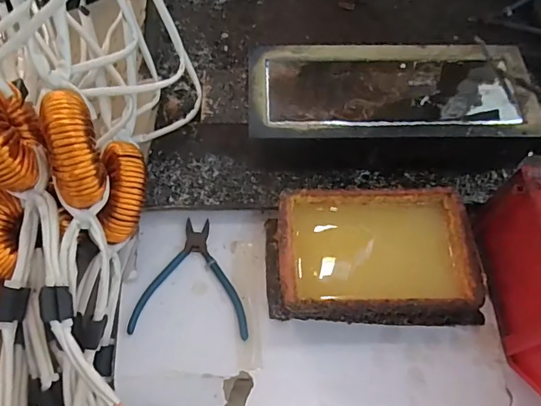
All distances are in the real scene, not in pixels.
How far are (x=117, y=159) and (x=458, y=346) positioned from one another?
0.42 m

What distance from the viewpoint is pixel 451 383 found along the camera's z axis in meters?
0.48

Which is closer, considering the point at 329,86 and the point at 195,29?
the point at 329,86

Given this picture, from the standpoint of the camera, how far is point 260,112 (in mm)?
539

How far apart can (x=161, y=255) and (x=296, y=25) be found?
1.368 ft

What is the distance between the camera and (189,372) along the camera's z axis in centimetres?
48.1

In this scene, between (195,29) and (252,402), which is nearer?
(252,402)

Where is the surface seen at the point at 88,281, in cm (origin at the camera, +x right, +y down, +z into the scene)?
(-20.1, 8.7, 50.9)

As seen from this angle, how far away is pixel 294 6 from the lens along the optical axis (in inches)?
29.06

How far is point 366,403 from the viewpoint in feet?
1.53

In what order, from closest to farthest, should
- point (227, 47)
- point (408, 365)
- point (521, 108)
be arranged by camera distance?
point (408, 365), point (521, 108), point (227, 47)

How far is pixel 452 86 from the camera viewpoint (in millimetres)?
564

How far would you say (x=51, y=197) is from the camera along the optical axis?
44.9 centimetres

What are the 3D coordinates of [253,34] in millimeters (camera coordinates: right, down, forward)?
(-25, -259, 712)

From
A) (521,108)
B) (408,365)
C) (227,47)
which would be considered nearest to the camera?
(408,365)

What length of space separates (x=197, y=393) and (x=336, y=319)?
16.6 centimetres

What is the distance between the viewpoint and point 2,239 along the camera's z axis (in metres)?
0.46

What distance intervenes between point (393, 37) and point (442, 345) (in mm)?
446

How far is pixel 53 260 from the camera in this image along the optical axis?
0.44 metres

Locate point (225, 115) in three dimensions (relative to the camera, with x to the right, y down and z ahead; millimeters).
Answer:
(-53, -104, 550)

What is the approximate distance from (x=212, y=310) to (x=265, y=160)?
7.85 inches

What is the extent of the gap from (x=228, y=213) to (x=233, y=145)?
0.305 feet

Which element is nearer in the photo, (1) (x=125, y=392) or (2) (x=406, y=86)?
(1) (x=125, y=392)
